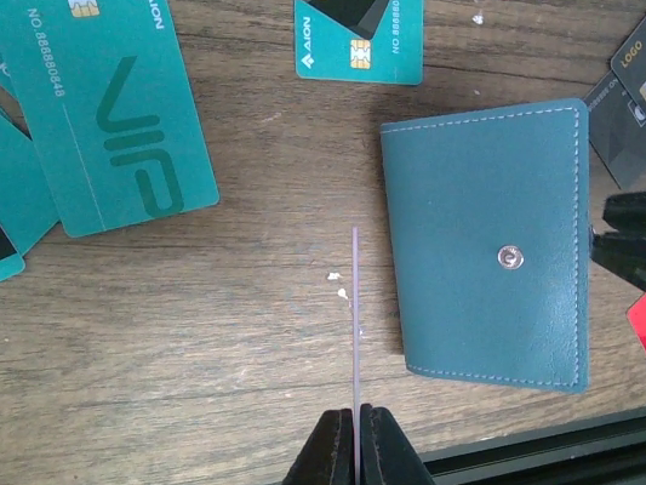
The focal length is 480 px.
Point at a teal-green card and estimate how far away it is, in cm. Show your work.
Pixel: (86, 36)
Endpoints: (22, 108), (184, 64)
Span in pixels = sqrt((184 - 22)^2 + (108 - 64)^2) = 168 px
Physical span: about 5.4 cm
Distance = focal length * physical span / span in pixels = 480 * 5.4 / 168 = 15.4 cm
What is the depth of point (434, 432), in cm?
23.2
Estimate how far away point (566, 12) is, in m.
0.218
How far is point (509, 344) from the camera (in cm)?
17.9
